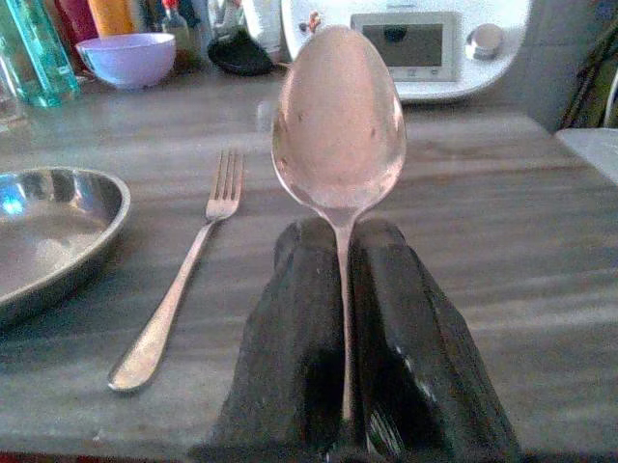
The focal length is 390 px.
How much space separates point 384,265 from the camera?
7.2cm

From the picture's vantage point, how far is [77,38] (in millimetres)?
618

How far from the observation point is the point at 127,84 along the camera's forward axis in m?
0.57

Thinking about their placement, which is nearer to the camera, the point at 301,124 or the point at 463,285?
the point at 301,124

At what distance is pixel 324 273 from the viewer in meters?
0.07

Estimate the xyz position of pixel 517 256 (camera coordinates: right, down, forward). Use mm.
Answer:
(119, 16, 222)

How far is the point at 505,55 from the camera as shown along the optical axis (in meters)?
0.42

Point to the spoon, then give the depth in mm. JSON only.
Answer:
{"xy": [338, 120], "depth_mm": 118}

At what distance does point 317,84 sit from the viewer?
120 millimetres

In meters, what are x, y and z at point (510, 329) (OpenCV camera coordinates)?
(0.093, 0.047, 0.179)

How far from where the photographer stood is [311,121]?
118 mm

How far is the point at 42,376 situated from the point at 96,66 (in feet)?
1.69

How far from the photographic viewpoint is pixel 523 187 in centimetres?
29.3

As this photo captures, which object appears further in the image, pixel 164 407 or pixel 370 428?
pixel 164 407

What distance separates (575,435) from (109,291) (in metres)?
0.22

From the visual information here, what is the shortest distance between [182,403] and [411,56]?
1.365ft

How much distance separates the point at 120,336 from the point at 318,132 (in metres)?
0.14

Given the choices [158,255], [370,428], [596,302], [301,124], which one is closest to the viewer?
[370,428]
